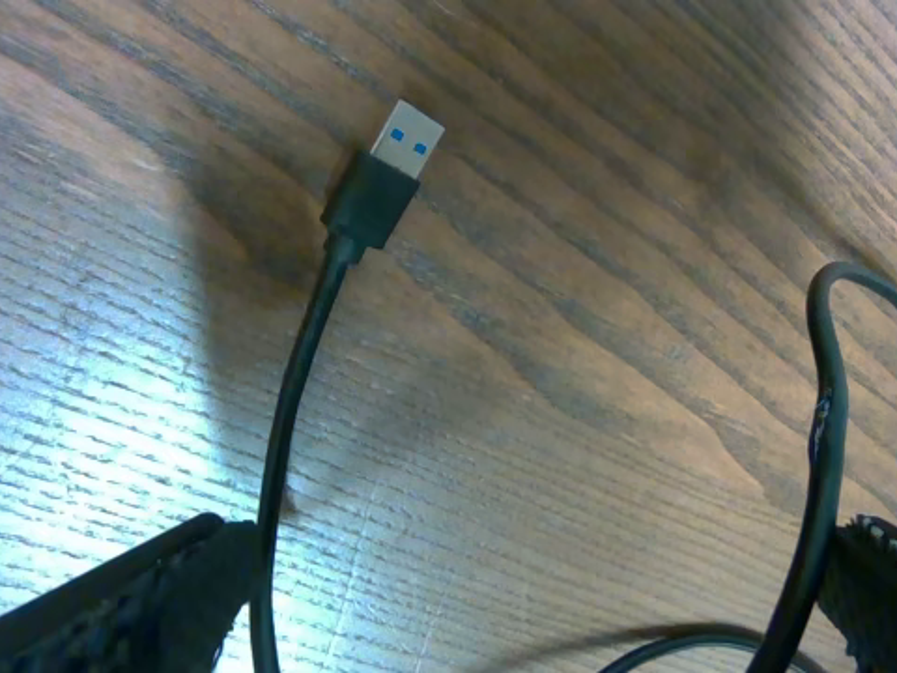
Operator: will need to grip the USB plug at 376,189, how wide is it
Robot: 0.014 metres
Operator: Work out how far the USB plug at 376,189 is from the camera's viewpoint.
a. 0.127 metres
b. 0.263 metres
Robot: a
